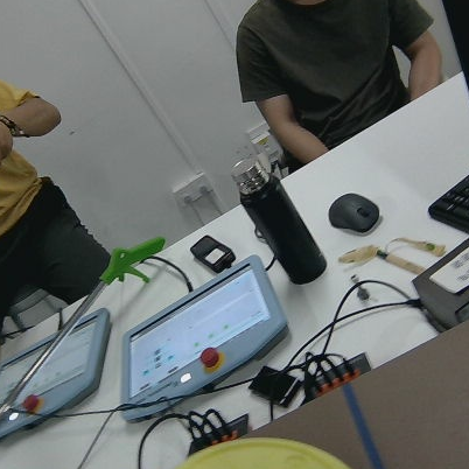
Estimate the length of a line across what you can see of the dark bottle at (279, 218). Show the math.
True size ≈ 6.6 cm
Opposite edges: (260, 231), (296, 208)
Apparent size = √((296 - 260)² + (231 - 208)²) = 43 px
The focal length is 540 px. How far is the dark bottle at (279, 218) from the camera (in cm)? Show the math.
Distance from the camera = focal length × true size / apparent size = 540 × 6.6 / 43 = 82.9 cm
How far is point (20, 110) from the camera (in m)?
1.416
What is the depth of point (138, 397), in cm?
85.1
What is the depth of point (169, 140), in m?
2.412
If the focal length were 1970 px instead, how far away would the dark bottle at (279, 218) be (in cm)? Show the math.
Distance from the camera = focal length × true size / apparent size = 1970 × 6.6 / 43 = 302.4 cm
